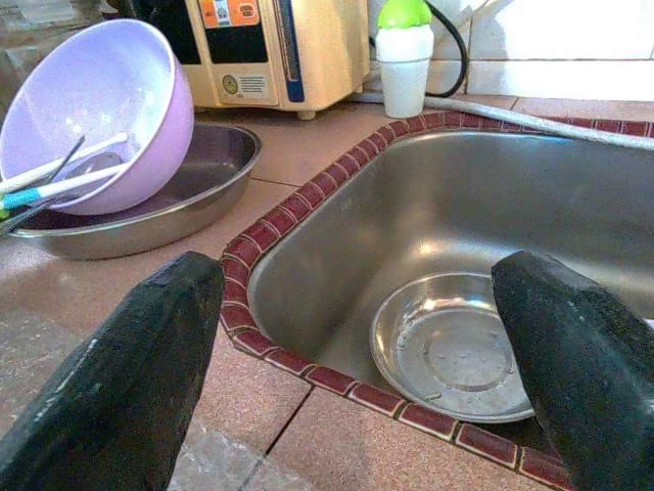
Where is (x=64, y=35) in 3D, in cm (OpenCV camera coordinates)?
(-22.0, -17.3, 34.8)

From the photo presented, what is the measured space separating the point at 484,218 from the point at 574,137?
105mm

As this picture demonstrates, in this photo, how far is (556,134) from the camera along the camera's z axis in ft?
1.176

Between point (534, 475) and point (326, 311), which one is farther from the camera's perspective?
point (326, 311)

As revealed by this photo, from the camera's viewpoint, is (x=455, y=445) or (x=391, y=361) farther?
(x=391, y=361)

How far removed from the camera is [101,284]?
224mm

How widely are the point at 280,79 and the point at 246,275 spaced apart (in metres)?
0.229

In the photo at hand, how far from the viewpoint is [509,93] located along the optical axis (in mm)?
439

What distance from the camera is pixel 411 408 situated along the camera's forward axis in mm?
143

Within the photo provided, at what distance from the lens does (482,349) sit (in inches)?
13.26

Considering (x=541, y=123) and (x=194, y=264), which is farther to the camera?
(x=541, y=123)

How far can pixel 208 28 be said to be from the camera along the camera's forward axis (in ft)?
1.294

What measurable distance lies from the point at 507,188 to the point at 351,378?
0.305 metres

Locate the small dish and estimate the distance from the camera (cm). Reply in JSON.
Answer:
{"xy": [450, 353], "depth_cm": 34.5}

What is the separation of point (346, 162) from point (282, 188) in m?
0.067

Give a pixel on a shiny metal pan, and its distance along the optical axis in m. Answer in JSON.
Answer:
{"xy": [153, 199], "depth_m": 0.295}

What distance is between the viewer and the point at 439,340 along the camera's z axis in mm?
356

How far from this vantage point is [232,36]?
0.386 meters

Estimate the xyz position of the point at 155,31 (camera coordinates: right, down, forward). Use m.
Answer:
(-0.114, -0.141, 0.277)
